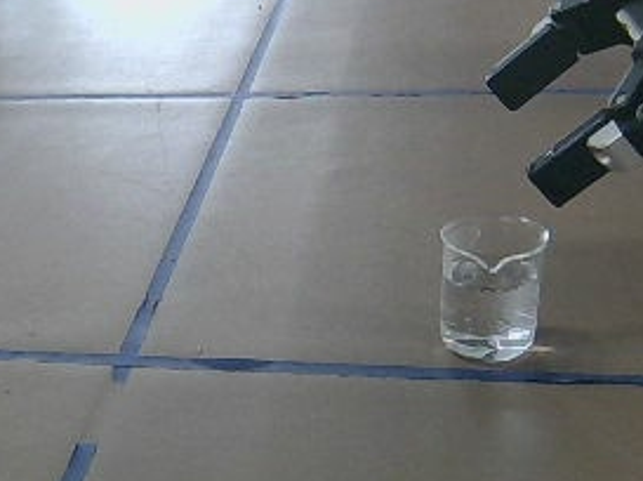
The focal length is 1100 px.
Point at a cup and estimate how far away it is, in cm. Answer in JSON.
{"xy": [491, 253], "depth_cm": 52.7}
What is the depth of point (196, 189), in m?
0.740
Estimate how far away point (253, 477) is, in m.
0.478
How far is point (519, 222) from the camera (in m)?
0.533
